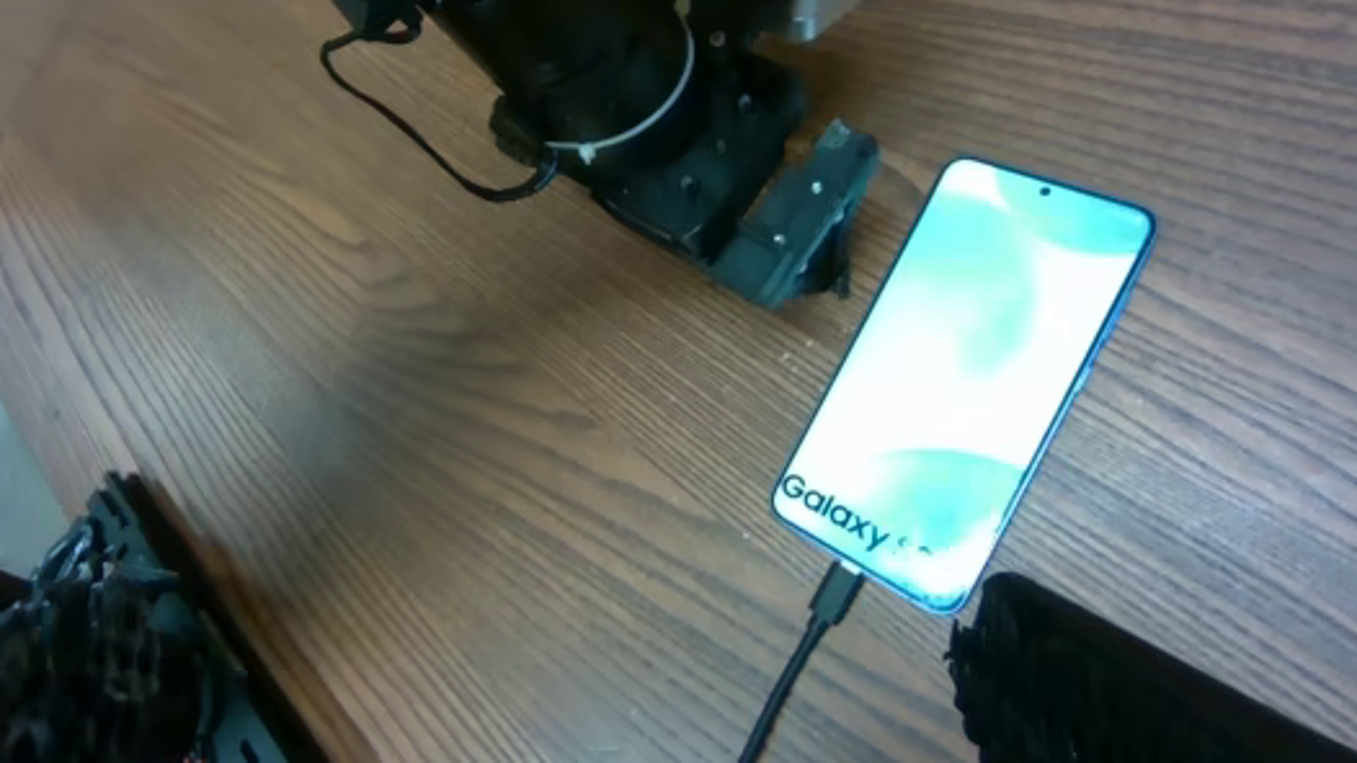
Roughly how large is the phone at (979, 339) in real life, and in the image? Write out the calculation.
True size: about 15.8 cm
Edge pixels: (859, 568), (1061, 185)
Size in pixels = sqrt((1061 - 859)^2 + (568 - 185)^2) = 433 px
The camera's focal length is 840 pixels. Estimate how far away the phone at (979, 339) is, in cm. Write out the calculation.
Distance = focal length * true size / size in pixels = 840 * 15.8 / 433 = 30.7 cm
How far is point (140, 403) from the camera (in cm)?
53.7
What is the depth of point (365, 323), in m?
0.459
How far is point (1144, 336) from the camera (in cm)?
28.4
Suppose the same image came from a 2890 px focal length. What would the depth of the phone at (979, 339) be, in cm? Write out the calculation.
Distance = focal length * true size / size in pixels = 2890 * 15.8 / 433 = 105.5 cm
